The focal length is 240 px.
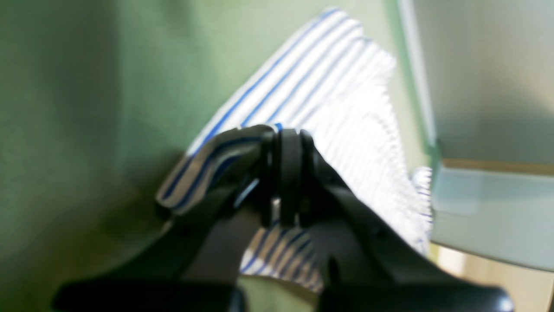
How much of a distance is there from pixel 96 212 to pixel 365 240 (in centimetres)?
15.7

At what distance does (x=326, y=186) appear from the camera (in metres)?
0.082

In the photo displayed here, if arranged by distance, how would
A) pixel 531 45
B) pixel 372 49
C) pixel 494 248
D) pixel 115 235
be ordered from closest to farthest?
pixel 115 235 < pixel 372 49 < pixel 531 45 < pixel 494 248

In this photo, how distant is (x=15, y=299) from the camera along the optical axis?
0.118 metres

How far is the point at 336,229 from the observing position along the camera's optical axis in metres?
0.075

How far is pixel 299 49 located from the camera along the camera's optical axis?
0.261 meters

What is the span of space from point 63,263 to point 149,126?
9.4 centimetres

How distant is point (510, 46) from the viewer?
1.510 ft

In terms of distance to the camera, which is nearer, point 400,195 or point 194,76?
point 194,76

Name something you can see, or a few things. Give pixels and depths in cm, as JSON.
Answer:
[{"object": "t-shirt", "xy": [329, 86], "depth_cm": 30.0}, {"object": "table", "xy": [86, 86], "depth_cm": 13.7}]

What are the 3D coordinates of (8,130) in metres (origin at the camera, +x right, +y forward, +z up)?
(-0.138, 0.116, 0.014)

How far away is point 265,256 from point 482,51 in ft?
1.977

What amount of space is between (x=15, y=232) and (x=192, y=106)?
0.122 metres

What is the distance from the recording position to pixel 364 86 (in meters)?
0.353

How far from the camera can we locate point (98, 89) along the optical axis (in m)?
0.141

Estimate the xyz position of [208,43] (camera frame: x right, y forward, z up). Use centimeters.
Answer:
(-5.9, 18.9, 9.2)

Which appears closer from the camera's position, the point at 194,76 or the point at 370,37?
the point at 194,76

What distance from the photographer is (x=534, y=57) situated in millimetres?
455
